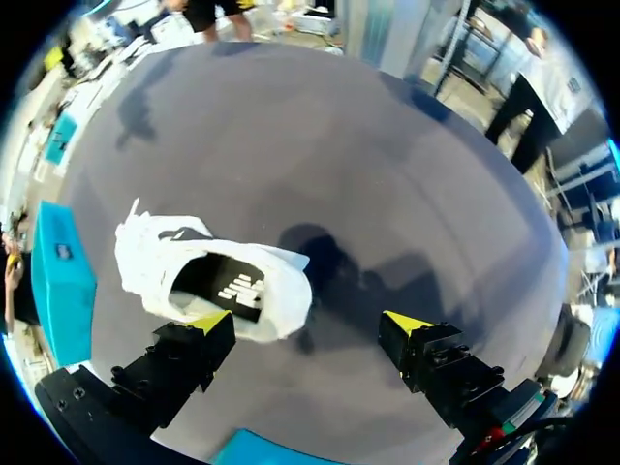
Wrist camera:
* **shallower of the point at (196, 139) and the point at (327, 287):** point at (327, 287)
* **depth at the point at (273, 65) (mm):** 280
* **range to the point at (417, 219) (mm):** 231
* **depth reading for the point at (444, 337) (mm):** 61
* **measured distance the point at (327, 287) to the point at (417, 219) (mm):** 139
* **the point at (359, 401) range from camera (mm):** 203
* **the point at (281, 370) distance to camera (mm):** 216
